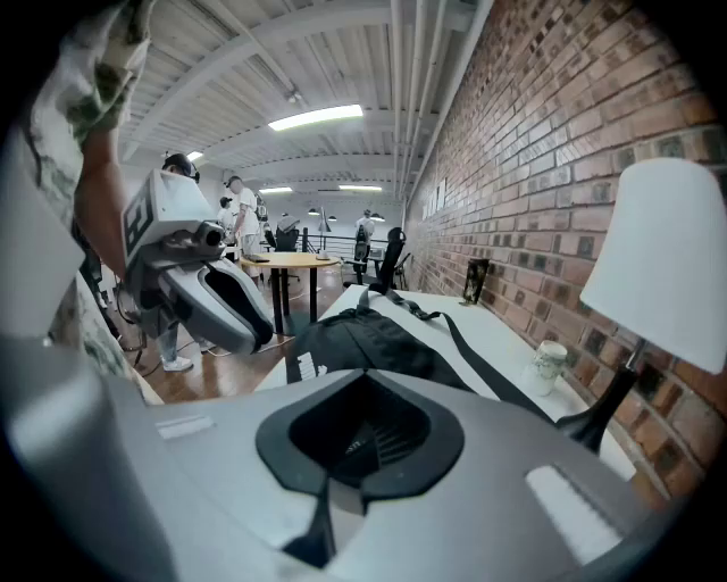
Operator: How much is the distance from the surface at column 444, row 294 to the surface at column 323, row 146? Use m.
Robot: 4.15m
Operator: Tell me the distance from the viewpoint to the surface at column 385, row 182. Use m.
Robot: 4.31m
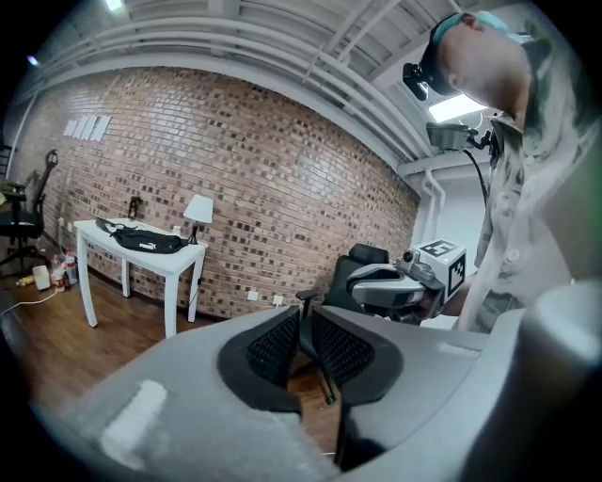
Operator: How much is the distance from the surface at column 218, row 286 to the surface at column 406, row 304? Use m.
Robot: 1.37m
Operator: Tell me the distance from the viewpoint to the surface at column 306, row 148. Use m.
Robot: 1.25m
